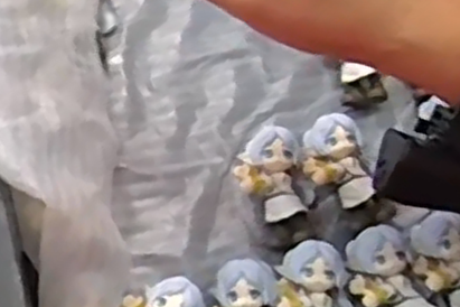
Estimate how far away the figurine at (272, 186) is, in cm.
44.3
